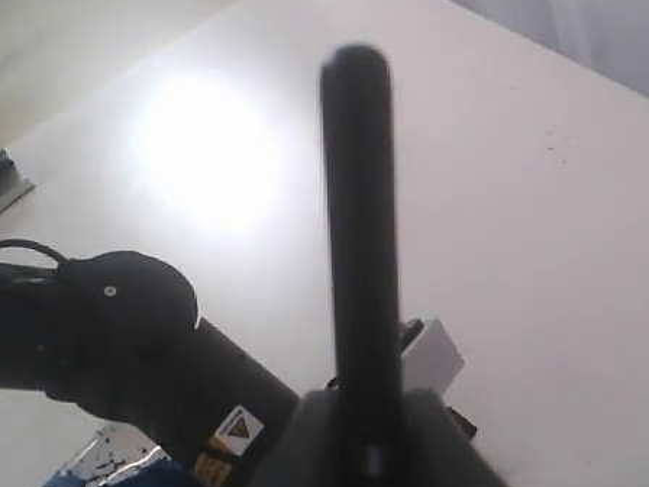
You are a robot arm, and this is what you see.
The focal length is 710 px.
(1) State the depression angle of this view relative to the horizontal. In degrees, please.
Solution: 36
